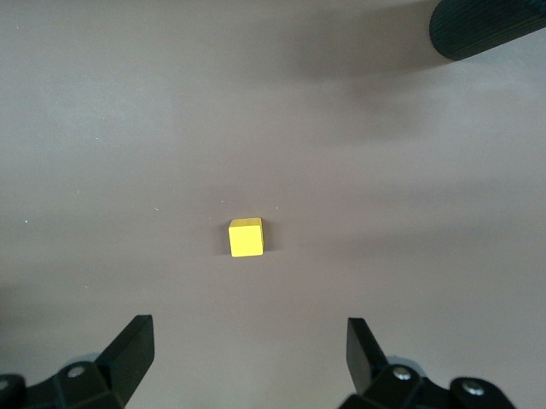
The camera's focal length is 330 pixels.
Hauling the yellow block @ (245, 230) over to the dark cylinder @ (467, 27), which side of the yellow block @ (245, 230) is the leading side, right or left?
right
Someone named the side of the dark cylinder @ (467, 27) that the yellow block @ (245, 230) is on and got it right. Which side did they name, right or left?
left
